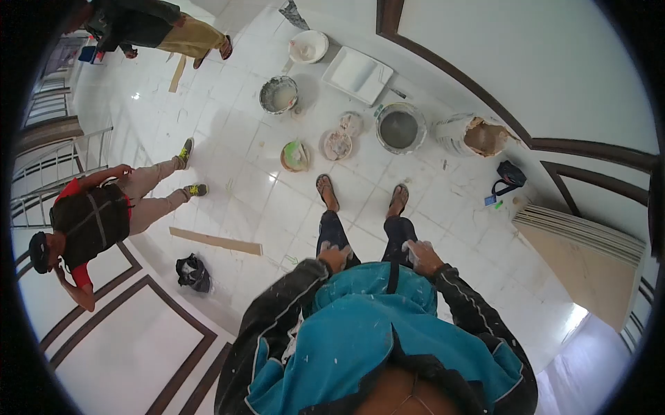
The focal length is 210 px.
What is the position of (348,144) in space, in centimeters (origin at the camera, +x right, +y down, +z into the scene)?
(5.4, -38.8, 126.1)

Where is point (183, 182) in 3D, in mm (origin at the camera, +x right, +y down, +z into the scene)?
(-1319, -222, 1451)

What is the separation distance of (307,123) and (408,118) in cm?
64.2

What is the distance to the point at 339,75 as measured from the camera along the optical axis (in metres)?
1.120

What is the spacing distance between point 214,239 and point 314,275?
1470 mm

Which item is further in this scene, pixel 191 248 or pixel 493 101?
pixel 191 248

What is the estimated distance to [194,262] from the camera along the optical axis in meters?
1.538

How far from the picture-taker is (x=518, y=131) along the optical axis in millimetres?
717

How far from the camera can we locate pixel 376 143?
4.108 feet

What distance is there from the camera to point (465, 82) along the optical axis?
714 millimetres

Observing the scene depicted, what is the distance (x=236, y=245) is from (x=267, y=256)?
0.282 m

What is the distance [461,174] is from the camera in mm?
1232

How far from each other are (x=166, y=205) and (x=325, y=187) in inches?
42.41

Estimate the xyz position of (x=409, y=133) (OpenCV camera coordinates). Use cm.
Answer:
(41.8, -45.1, 118.0)

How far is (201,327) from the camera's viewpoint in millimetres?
1272

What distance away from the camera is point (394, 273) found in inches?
19.45

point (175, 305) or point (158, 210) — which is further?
point (175, 305)

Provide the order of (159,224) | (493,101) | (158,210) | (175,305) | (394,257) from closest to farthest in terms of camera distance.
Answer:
(394,257)
(493,101)
(158,210)
(175,305)
(159,224)

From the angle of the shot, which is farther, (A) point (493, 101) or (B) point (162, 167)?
(B) point (162, 167)

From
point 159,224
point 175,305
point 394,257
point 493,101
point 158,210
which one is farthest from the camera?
point 159,224

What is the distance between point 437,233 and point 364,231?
0.503 m

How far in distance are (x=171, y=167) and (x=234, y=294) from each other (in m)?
1.219

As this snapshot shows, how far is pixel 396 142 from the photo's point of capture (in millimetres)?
1107
